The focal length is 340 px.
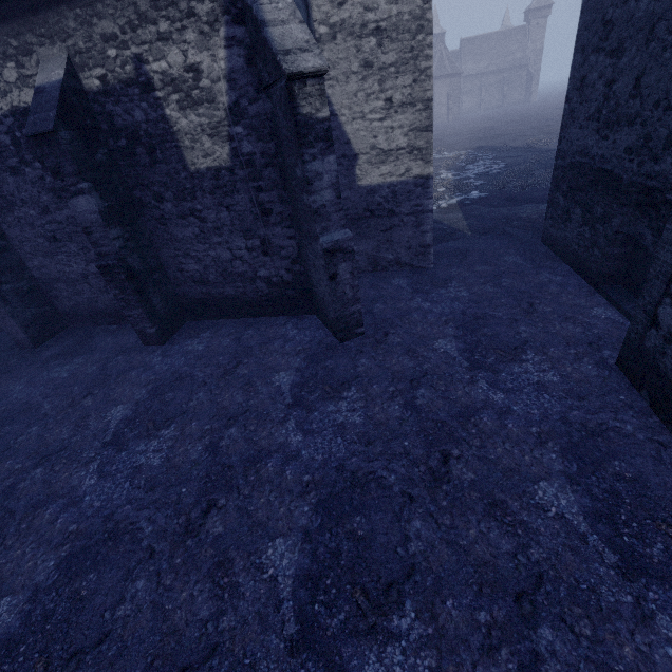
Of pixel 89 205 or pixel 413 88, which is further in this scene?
pixel 413 88

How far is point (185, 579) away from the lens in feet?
12.9

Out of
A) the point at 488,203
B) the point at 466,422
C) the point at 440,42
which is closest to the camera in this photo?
the point at 466,422

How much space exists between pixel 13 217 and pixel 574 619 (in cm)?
1316

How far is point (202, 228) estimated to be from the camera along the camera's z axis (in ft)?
26.2

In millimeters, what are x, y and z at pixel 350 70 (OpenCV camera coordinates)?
(332, -6091, 7769)

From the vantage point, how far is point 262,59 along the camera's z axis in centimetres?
555

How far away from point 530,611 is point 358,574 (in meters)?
1.67

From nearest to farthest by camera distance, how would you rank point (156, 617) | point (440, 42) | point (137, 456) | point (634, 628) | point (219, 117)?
point (634, 628)
point (156, 617)
point (137, 456)
point (219, 117)
point (440, 42)

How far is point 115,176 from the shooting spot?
293 inches

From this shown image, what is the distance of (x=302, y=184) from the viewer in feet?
19.7

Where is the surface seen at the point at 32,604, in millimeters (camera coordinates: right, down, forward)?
(-3558, 3152, 3955)

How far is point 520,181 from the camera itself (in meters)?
15.7

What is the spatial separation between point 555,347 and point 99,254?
9651 millimetres

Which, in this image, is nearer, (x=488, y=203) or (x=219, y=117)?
(x=219, y=117)

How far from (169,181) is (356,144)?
457 cm

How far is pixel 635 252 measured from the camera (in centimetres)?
683

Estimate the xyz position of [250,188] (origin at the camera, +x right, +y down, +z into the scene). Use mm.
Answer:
(-1821, -3164, 7269)

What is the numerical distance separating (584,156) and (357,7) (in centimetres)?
593

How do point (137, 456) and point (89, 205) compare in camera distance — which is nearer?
point (137, 456)

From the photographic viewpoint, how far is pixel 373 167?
882 cm

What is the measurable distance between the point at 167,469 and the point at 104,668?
2321 mm

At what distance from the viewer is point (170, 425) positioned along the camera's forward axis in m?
6.15
